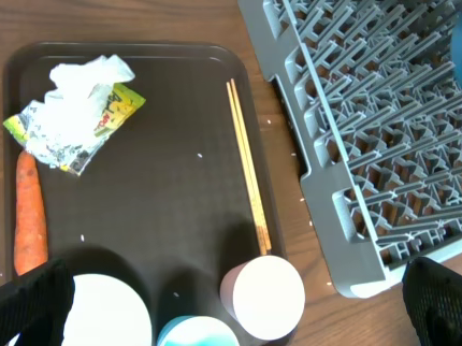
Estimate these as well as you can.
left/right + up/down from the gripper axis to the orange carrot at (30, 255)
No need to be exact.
You'd move 8 inches to the left and 7 inches down.

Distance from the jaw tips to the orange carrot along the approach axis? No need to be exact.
The orange carrot: 7 inches.

